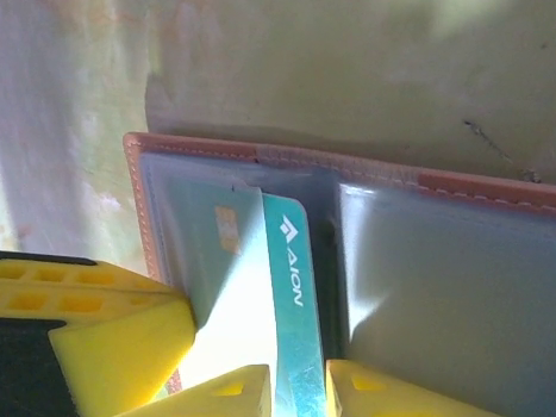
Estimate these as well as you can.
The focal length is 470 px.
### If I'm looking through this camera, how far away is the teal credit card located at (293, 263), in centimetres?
9.3 centimetres.

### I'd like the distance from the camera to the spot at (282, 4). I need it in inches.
3.6 inches.

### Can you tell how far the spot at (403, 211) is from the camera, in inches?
3.0 inches.

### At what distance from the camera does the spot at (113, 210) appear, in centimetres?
18.3 centimetres.

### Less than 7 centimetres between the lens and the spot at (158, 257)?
No.

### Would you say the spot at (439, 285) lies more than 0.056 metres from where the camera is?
Yes.

